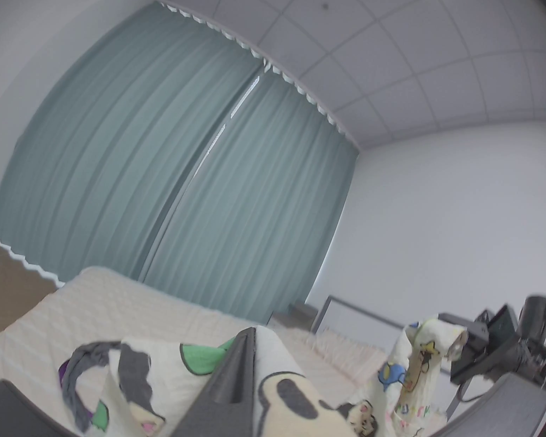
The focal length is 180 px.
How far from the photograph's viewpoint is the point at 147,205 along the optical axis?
119.2cm

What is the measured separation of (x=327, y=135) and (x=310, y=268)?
1.647 metres

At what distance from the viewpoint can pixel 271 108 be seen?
176.7 centimetres

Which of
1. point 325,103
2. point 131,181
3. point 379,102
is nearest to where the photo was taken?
point 131,181

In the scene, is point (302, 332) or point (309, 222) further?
point (309, 222)

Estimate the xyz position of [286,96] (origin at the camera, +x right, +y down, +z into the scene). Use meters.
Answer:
(0.177, -1.382, 1.879)

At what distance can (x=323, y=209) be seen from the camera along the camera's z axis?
2119mm

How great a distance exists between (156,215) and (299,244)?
141.0 centimetres

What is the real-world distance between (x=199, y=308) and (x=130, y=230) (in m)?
0.788

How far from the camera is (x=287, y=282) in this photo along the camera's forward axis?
6.148 feet

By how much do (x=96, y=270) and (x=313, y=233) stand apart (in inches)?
77.89

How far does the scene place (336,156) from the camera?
2.252m

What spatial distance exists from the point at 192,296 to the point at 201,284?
12.9 cm

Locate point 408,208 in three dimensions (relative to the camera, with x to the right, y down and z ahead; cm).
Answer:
(131.8, -11.9, 156.4)

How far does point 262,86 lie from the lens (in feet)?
5.611

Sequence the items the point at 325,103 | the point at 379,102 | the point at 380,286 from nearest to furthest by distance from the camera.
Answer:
the point at 380,286
the point at 379,102
the point at 325,103

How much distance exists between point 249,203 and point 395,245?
4.608 feet

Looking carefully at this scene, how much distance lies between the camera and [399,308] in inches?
46.74

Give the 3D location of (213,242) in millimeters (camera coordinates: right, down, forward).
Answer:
(-498, 195, 1461)

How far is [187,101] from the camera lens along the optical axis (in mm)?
1336

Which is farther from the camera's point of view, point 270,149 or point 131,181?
point 270,149

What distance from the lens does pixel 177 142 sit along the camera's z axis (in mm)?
1310
